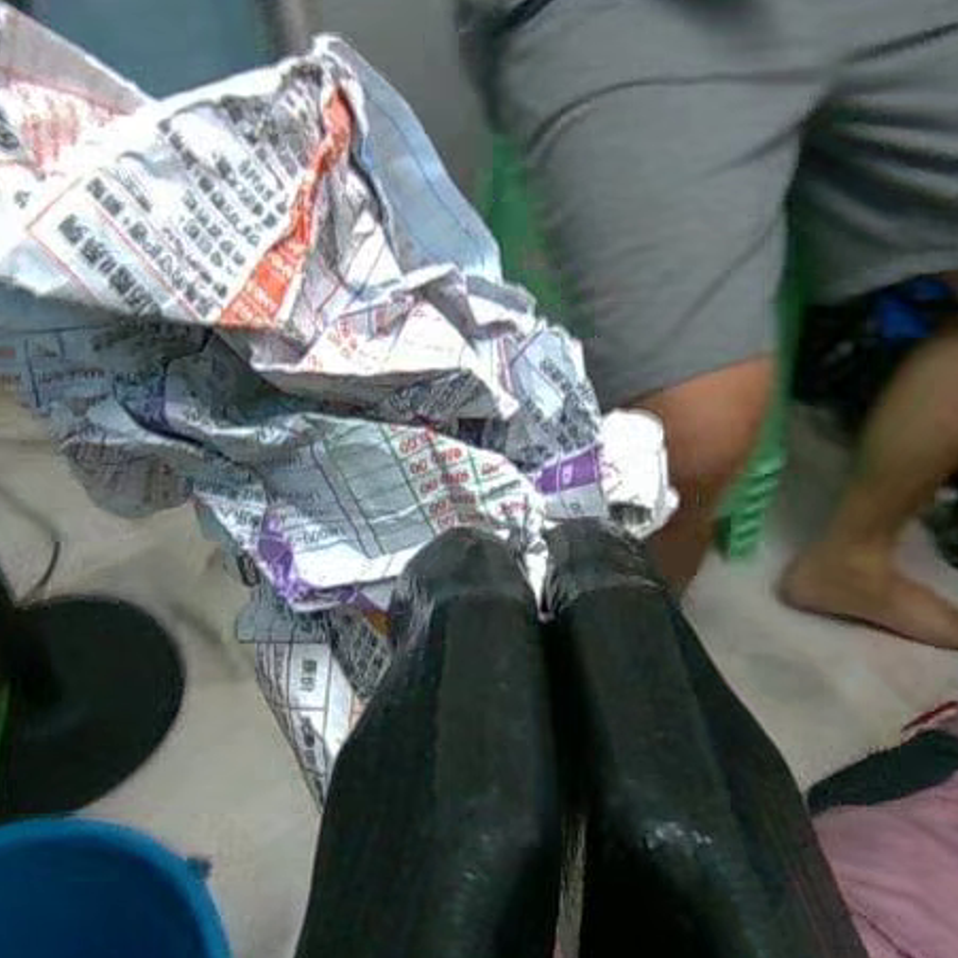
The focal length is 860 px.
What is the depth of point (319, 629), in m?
0.118
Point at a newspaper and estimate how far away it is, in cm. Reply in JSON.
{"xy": [243, 296], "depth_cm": 10.2}
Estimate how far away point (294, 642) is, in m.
0.117
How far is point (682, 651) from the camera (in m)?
0.071
